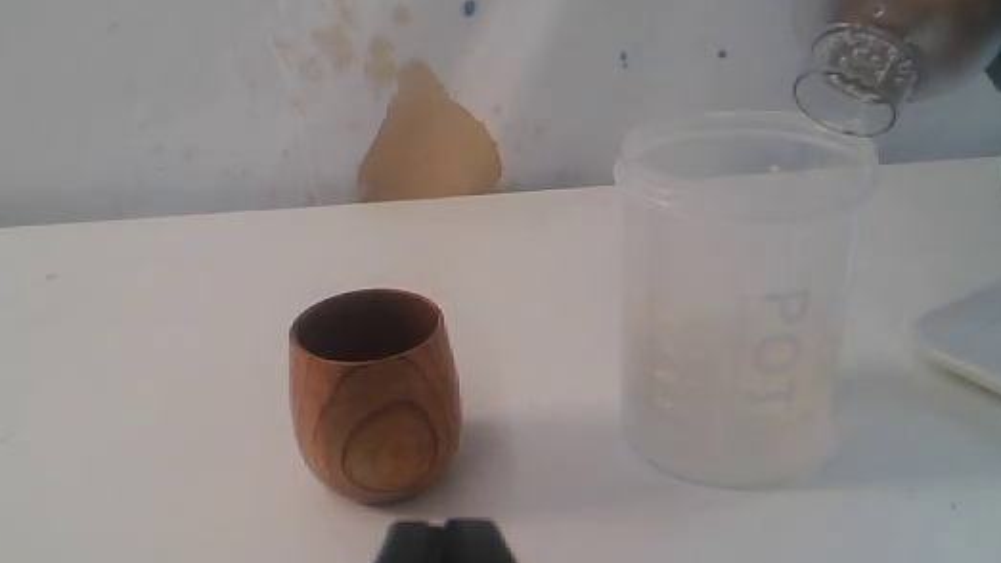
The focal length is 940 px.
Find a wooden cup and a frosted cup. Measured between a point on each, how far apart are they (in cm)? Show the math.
Wooden cup: pixel (372, 362), depth: about 36.9 cm
Frosted cup: pixel (741, 200), depth: about 34.8 cm
Gap across the image: about 15.0 cm
Depth gap = 36.9 - 34.8 = 2.1 cm
Straight-line distance = sqrt(gap across the image^2 + depth gap^2) = sqrt(15.0^2 + 2.1^2) = 15.1 cm
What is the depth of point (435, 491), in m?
0.414
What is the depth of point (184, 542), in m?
0.396
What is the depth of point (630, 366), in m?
0.413
